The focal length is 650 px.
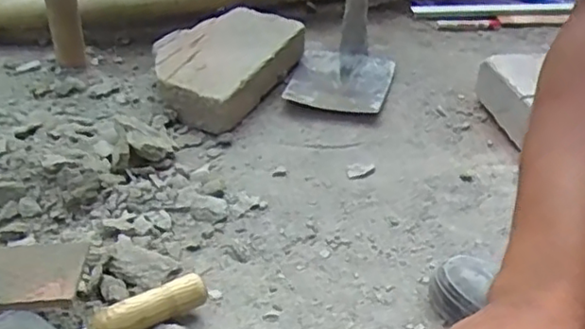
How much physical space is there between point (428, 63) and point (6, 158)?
0.791 m

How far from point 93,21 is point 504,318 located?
1139 mm

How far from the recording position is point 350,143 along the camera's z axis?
100.9 centimetres

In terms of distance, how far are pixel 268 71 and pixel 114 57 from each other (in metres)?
0.316

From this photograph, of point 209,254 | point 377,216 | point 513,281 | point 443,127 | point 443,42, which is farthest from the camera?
point 443,42

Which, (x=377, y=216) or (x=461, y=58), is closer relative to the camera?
(x=377, y=216)

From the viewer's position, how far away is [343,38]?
1223 mm

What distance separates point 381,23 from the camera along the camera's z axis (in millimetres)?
1425

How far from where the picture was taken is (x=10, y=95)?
1.056 m

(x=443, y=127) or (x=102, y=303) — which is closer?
(x=102, y=303)

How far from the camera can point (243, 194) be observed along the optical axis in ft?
2.894

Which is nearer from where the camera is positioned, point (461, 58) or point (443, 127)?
point (443, 127)

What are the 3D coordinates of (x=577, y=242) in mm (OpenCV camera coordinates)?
(137, 37, 317)

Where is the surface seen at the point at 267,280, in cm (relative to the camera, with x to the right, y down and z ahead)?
(-2.9, 13.3, 74.6)

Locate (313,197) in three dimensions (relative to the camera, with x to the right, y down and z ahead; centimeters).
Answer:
(2.8, 4.4, 88.6)

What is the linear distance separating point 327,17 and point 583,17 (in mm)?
1026

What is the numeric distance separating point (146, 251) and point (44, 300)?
16.9cm

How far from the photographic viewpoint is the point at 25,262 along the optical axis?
0.611 meters

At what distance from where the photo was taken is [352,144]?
3.302 ft

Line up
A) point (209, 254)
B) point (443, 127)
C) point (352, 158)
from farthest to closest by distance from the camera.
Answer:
point (443, 127)
point (352, 158)
point (209, 254)

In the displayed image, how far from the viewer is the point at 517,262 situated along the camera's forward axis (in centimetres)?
32.5

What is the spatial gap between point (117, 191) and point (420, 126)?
503 millimetres

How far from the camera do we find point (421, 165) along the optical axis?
0.957 metres
